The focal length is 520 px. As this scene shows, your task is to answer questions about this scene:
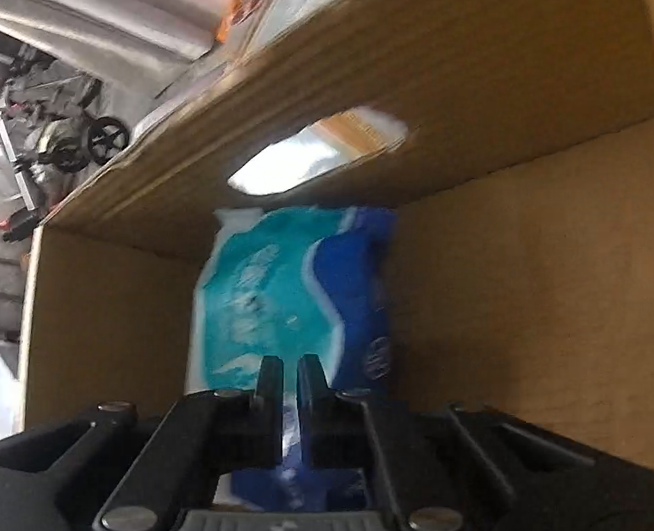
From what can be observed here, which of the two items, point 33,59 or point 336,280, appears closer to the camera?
point 336,280

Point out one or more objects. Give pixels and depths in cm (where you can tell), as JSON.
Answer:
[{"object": "pack", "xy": [290, 295], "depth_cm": 23.1}, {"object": "box", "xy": [518, 52]}]

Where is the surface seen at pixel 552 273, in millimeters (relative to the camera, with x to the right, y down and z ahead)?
(97, 4, 208)

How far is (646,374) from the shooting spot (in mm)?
172

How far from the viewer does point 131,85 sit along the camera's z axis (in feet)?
5.023

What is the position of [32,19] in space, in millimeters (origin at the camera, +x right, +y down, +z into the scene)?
(-808, -688, 1152)

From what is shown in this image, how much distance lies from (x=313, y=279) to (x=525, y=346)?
0.098m

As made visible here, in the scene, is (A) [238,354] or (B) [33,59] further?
(B) [33,59]

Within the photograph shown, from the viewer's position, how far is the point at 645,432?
0.167m

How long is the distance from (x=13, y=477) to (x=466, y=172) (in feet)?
0.703

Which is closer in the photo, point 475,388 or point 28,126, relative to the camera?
point 475,388

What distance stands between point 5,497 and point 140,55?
1583 mm

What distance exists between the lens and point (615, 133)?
194mm

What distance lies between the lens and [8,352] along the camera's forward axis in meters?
0.996

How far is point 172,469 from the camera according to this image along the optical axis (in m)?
0.070

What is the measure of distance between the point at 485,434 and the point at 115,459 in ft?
0.198

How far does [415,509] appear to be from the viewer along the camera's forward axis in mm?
64

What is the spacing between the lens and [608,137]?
19.5cm
